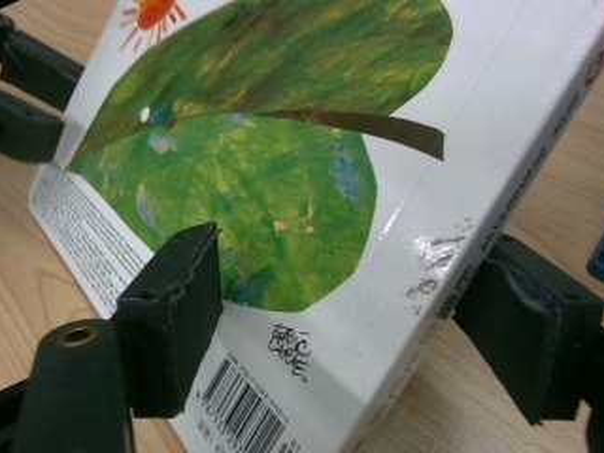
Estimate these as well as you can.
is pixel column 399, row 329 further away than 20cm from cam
no
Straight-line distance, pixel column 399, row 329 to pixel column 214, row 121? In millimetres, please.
69mm
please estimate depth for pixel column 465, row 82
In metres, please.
0.073m
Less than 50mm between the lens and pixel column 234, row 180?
no
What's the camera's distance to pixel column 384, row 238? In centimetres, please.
7.6cm
